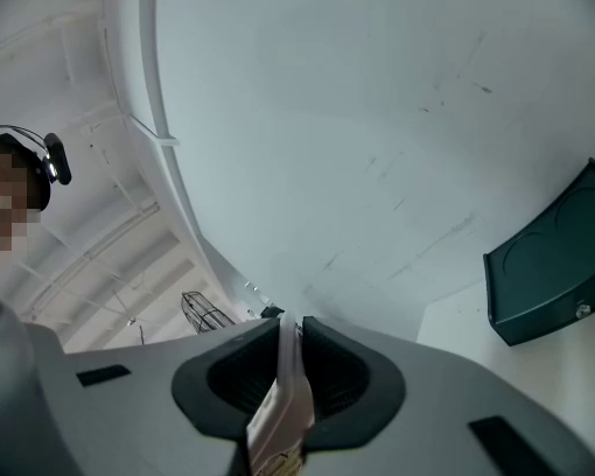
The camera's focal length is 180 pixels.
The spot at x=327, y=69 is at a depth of 0.248 meters.
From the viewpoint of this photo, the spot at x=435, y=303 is 0.408 meters away.
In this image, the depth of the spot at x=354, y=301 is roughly 0.673 meters.
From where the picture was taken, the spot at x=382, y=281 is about 0.505 meters away.
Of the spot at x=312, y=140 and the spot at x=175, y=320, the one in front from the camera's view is the spot at x=312, y=140.
